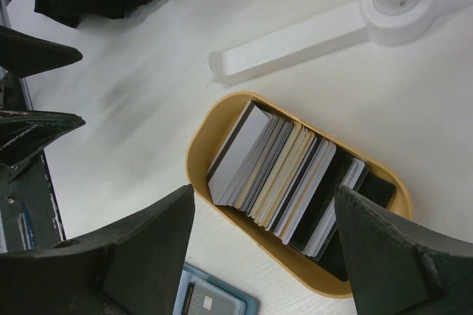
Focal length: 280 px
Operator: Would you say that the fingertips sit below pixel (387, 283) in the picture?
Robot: no
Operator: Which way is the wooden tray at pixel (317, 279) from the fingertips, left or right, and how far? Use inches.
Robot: 1.6 right
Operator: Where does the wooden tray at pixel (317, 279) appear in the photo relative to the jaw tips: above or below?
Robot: below
